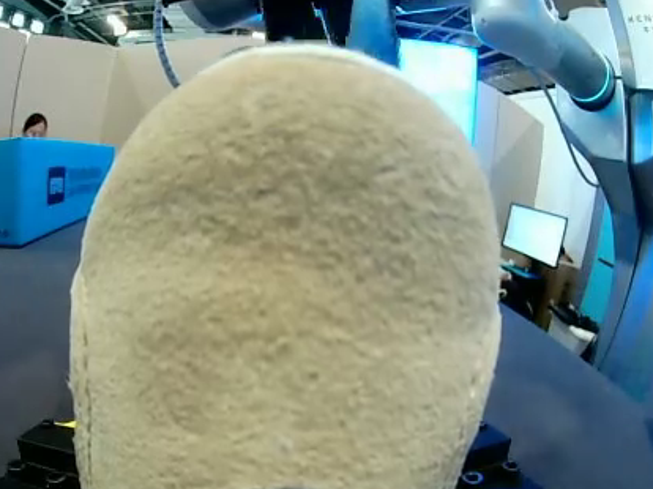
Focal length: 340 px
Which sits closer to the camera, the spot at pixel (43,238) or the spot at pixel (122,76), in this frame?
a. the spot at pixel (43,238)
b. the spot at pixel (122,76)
a
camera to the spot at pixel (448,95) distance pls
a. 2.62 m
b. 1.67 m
b
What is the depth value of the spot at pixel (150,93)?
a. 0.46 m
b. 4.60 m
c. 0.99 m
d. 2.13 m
d
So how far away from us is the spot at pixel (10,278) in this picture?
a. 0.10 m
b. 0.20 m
b
